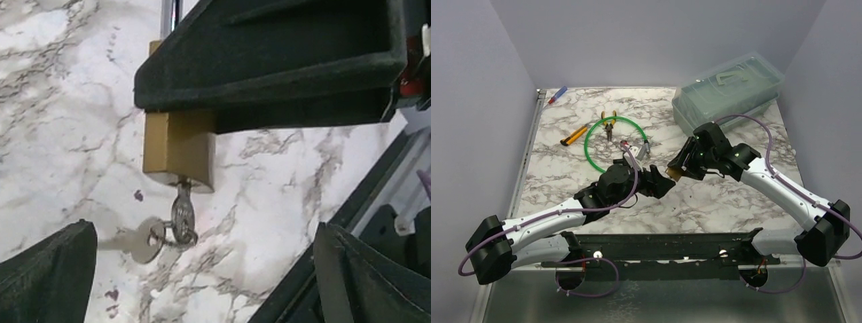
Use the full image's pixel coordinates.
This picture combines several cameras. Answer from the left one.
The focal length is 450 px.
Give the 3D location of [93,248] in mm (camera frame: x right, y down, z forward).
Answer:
(-40, 29, 147)

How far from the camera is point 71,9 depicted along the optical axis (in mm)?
380

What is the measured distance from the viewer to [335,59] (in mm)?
126

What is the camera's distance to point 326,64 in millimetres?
118

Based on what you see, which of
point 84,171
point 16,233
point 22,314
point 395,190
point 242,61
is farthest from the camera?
point 395,190

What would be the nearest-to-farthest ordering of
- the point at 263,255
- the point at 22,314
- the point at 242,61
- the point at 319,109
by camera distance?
the point at 22,314, the point at 242,61, the point at 319,109, the point at 263,255

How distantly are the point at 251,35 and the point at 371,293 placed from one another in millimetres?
80

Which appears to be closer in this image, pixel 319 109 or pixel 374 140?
pixel 319 109

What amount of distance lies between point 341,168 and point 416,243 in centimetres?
13.6

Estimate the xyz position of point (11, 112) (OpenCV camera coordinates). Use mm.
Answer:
(-144, -34, 319)

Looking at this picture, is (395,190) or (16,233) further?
(395,190)

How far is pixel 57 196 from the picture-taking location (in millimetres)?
317

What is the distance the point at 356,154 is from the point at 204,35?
17.92 inches

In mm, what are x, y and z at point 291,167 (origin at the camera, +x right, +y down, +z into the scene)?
(81, 7, 476)

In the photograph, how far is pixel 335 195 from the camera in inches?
19.85

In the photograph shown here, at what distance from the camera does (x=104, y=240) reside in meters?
0.327

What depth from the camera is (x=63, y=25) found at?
370 mm

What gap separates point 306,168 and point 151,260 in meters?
0.219

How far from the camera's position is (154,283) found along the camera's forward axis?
1.107ft

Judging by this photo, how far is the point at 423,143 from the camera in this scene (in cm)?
66.9

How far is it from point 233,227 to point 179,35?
0.280 metres

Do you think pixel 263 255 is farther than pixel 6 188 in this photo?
Yes
